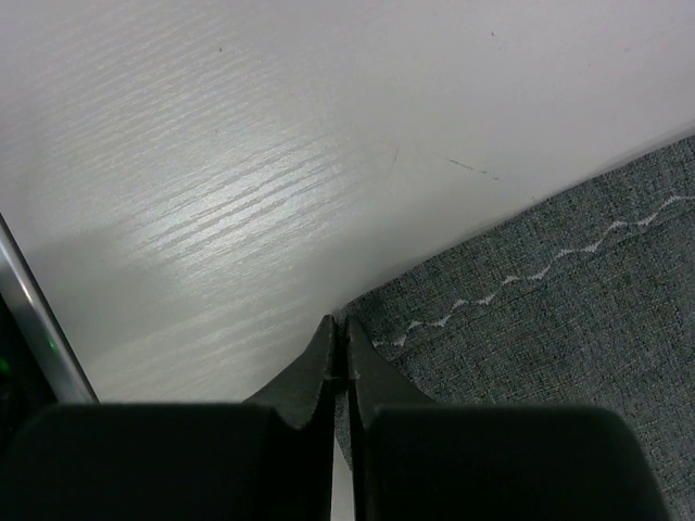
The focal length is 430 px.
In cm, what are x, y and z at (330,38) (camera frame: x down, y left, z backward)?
(-8.0, 0.5, -15.2)

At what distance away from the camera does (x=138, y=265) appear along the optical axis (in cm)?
15.3

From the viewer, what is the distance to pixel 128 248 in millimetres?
153

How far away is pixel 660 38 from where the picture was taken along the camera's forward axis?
158mm

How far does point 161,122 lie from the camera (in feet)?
0.495

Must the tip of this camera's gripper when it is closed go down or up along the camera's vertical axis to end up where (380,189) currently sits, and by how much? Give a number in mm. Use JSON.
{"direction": "up", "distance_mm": 47}

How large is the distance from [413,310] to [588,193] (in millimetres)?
81

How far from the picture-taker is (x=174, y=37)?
14.9 cm

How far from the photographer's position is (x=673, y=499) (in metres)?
0.167

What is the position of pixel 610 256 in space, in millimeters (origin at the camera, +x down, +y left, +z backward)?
(-2, -103, -164)

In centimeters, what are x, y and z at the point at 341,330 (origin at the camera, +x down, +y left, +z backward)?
(2.3, 0.1, -14.3)

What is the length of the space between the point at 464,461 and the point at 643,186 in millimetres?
171

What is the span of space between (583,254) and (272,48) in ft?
0.456

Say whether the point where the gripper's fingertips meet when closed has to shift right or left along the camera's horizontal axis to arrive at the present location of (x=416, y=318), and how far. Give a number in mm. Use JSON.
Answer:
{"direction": "right", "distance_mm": 28}

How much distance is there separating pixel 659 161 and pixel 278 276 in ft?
0.494

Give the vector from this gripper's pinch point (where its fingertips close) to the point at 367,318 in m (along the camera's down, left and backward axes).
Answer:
(0.000, -0.010, -0.008)

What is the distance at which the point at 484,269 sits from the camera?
15.9 cm

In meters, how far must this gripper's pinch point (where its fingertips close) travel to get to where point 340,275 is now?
0.018

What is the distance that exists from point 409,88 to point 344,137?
0.030 metres

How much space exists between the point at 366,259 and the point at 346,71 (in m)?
0.069

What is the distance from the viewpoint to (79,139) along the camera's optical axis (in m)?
0.150

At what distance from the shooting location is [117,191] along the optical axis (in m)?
0.151
